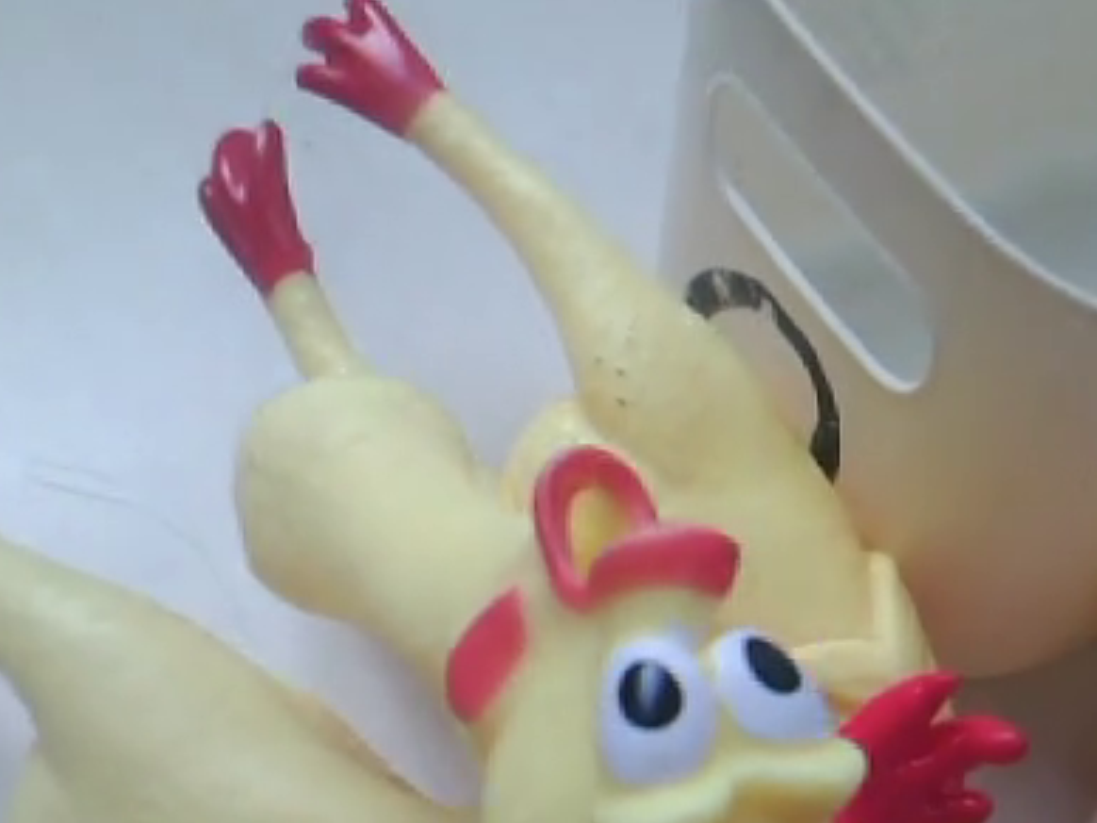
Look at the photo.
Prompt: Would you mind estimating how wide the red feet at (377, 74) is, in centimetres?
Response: around 2.2 centimetres

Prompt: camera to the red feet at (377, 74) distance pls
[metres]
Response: around 0.309 metres

